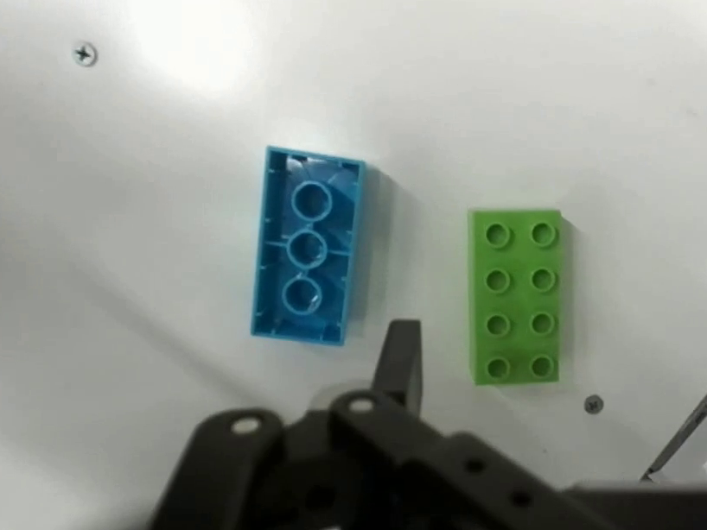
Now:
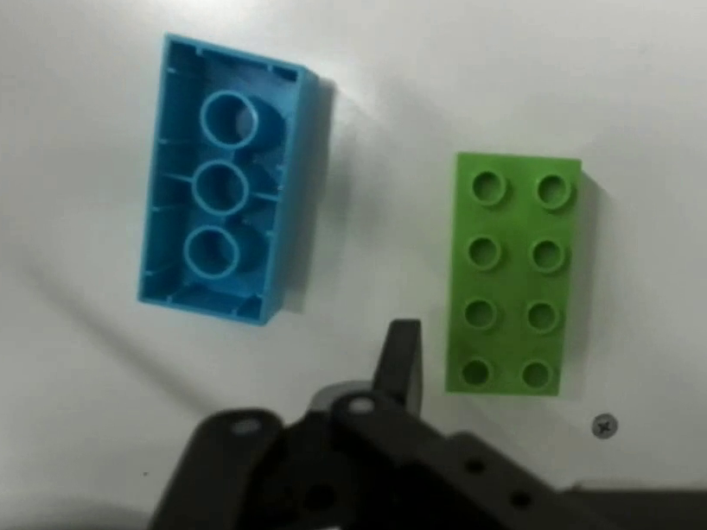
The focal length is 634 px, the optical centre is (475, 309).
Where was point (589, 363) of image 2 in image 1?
[578, 357]
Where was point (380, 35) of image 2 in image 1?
[410, 131]
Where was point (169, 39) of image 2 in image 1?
[269, 149]
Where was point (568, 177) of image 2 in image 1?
[552, 223]
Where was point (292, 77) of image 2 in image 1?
[355, 169]
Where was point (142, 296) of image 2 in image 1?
[254, 331]
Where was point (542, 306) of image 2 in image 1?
[541, 316]
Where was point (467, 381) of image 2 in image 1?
[491, 375]
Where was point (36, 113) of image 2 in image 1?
[162, 205]
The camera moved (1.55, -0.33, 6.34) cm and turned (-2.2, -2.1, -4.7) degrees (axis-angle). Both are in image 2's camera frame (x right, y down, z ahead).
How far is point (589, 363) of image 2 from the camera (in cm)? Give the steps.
Match in image 1: (578, 357)
Lens distortion: small
With the camera's turn undone = (578, 357) rotated by (2.2, 2.1, 4.7) degrees = (598, 342)
Parallax in y = 342 − 363 = -21 px
Pixels from centre = 342 − 309 = 33 px
Depth = (focal length × move down − pixels from centre × move ahead) ÷ parallax = (634 × (-0.33) − 33 × 6.34) ÷ (-21) = (-209.22 − 209.22) ÷ (-21) = -418.44 ÷ (-21) = 19.9 cm
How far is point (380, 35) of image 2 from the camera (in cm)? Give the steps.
Match in image 1: (410, 131)
Lens distortion: small
With the camera's turn undone = (410, 131) rotated by (2.2, 2.1, 4.7) degrees = (449, 101)
Parallax in x = 449 − 380 = 69 px
Pixels from centre = 449 − 475 = -26 px
Depth = (focal length × move right − pixels from centre × move ahead) ÷ parallax = (634 × 1.55 − (-26) × 6.34) ÷ 69 = (982.7 − (-164.84)) ÷ 69 = 1147.54 ÷ 69 = 16.6 cm
